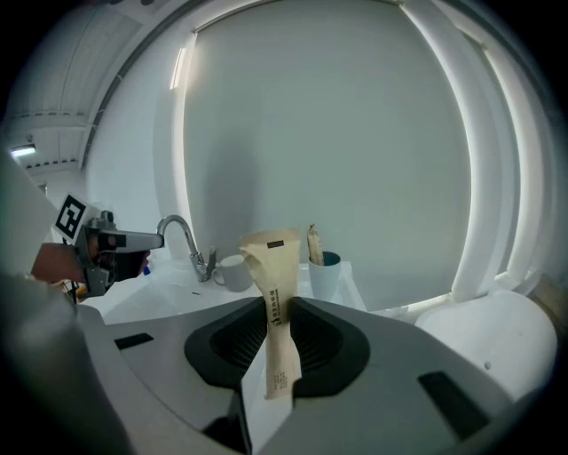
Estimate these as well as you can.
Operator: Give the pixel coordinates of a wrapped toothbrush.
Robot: 272,271
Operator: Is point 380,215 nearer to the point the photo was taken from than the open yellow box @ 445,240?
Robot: Not in view
